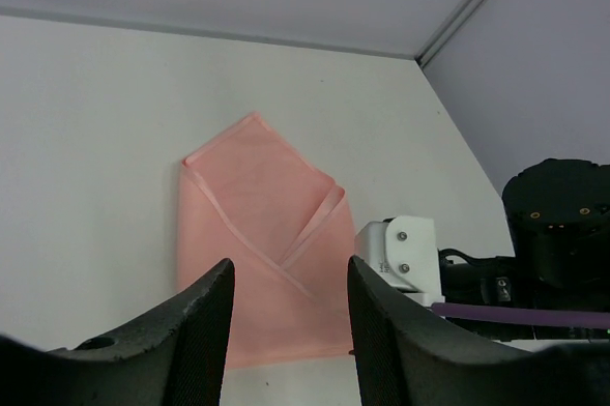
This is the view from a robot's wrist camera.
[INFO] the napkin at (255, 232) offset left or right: 4 centimeters to the left.
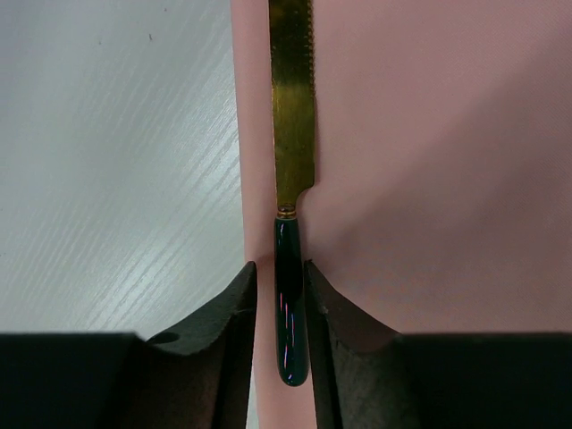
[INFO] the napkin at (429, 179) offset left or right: 5 centimeters to the right.
